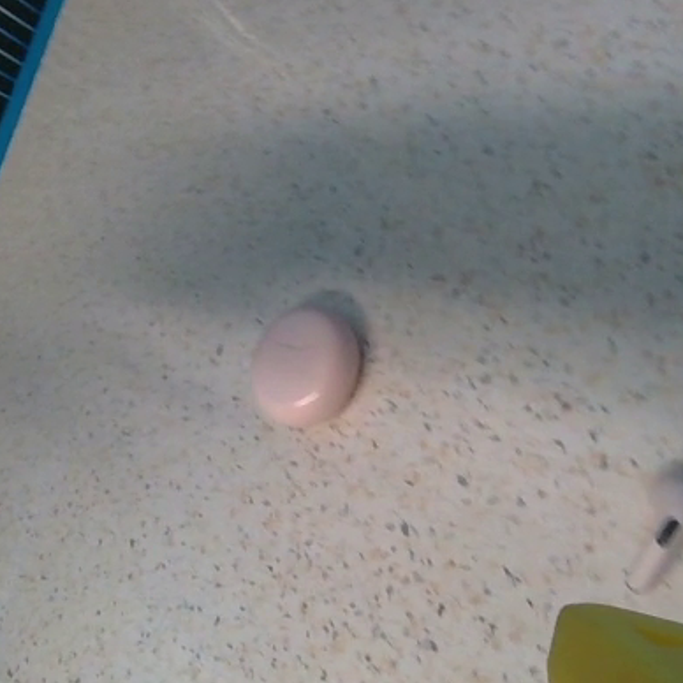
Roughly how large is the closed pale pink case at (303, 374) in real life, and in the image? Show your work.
Real span ≈ 4.5 cm
Endpoints: (282, 423), (328, 317)
Span in pixels = √((328 − 282)² + (423 − 317)²) = 116 px
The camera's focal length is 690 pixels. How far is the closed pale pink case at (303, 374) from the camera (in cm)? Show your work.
Distance from the camera = focal length × real span ÷ span in pixels = 690 × 4.5 ÷ 116 = 26.8 cm
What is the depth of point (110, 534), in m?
0.357
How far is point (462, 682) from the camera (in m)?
0.210
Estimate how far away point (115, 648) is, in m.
0.329
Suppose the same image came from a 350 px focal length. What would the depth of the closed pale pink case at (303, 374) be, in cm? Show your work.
Distance from the camera = focal length × real span ÷ span in pixels = 350 × 4.5 ÷ 116 = 13.6 cm
